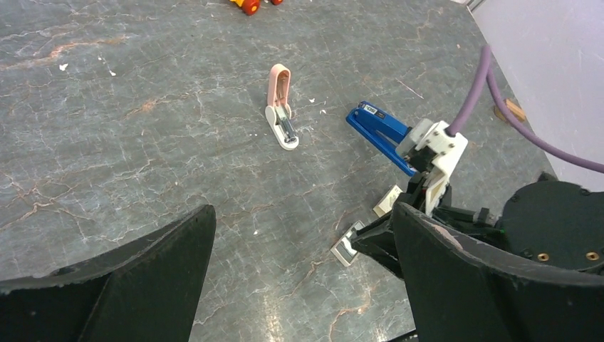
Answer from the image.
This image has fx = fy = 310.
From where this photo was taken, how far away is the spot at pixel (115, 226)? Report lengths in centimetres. Approx. 30.7 cm
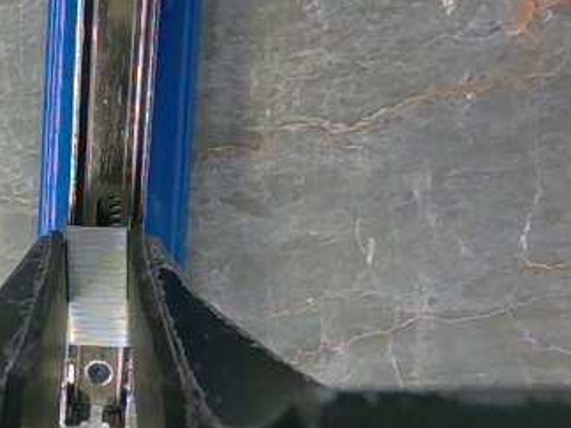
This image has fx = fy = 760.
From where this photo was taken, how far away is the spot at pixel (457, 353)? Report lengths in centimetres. Approx. 21.0 cm
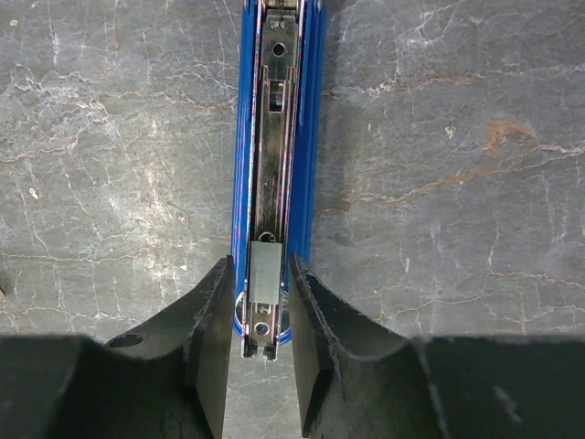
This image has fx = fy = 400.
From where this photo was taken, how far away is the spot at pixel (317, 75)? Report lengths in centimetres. Approx. 14.8 cm
